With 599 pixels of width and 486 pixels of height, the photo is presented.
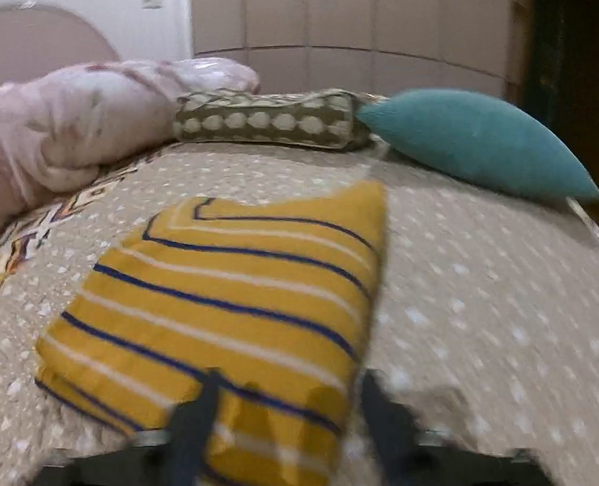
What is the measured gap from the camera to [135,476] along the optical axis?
53 millimetres

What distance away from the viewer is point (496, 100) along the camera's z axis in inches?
18.82

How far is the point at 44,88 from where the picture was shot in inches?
16.10

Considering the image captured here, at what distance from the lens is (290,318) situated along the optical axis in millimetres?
165

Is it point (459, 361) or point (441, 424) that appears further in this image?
point (459, 361)

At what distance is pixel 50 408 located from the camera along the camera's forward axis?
0.158 m

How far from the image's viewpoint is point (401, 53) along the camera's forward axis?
1763 millimetres

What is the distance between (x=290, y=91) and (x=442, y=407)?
2257 millimetres

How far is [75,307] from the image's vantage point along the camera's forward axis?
0.602 feet

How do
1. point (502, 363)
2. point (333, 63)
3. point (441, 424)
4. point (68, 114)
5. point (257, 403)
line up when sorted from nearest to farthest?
point (257, 403) < point (441, 424) < point (502, 363) < point (68, 114) < point (333, 63)

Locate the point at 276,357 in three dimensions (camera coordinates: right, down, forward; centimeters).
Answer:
(-1.1, 5.5, 15.1)

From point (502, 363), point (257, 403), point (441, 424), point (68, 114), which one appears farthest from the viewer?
point (68, 114)

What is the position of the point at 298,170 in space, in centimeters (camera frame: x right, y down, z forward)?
(-0.2, -11.6, 51.4)

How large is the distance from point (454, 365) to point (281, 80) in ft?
7.367

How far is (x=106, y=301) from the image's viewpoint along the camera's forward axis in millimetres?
185

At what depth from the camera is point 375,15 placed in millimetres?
1663

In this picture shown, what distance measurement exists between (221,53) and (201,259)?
2360 millimetres

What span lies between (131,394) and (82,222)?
0.349 metres

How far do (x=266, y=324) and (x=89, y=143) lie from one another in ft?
1.853

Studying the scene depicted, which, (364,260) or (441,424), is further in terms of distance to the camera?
(364,260)

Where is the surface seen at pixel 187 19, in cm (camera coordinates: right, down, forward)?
(-78.0, -167.9, 186.9)

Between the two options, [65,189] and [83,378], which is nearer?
[83,378]

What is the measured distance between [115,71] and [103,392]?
0.681m
